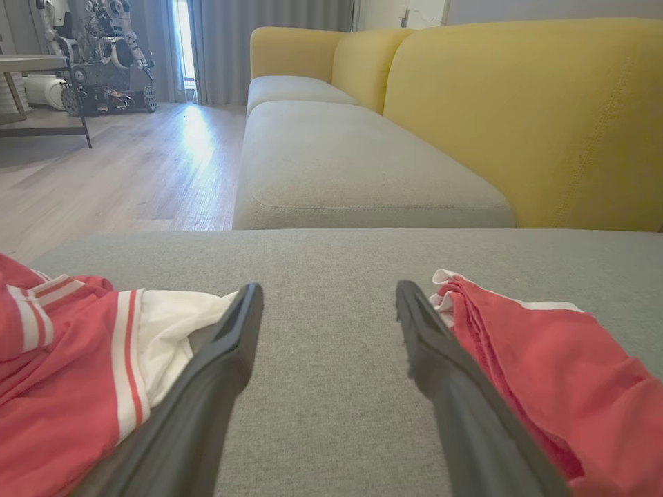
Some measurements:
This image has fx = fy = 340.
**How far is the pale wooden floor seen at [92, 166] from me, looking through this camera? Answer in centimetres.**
164.9 cm.

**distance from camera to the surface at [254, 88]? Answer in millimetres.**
2071 mm.

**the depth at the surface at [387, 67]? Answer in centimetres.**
156.0 cm.

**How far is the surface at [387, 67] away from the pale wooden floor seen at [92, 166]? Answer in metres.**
1.500 m.

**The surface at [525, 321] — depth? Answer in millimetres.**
238 mm.

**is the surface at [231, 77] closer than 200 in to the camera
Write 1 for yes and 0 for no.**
1

